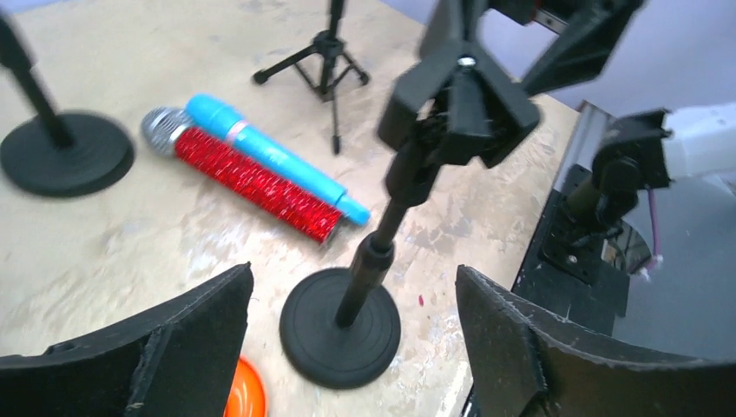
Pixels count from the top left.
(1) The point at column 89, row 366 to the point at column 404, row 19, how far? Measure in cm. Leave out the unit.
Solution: 76.8
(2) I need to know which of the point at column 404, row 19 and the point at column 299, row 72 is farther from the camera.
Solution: point at column 404, row 19
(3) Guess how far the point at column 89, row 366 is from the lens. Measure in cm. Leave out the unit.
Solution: 6.1
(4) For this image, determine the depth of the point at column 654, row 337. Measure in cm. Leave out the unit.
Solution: 41.0
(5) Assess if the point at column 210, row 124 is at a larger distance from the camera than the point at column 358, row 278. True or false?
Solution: true
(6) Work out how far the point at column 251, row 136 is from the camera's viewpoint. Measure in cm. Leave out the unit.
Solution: 40.3
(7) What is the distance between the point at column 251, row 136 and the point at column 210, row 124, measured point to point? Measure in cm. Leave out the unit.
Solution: 4.5
